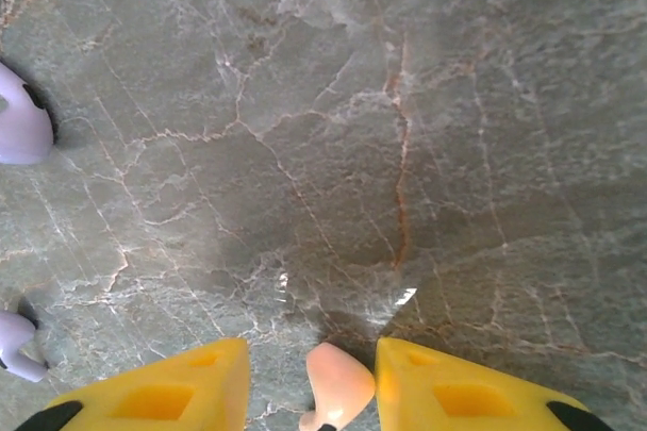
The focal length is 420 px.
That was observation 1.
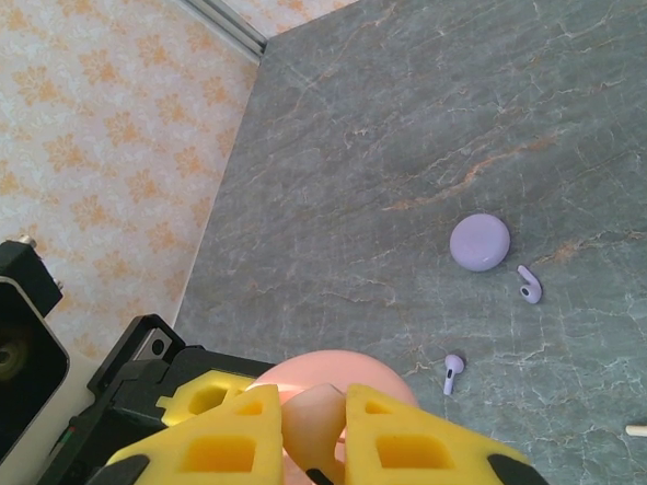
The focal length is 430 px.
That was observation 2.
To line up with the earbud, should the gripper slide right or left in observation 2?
right
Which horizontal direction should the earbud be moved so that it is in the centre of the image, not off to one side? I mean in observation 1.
right
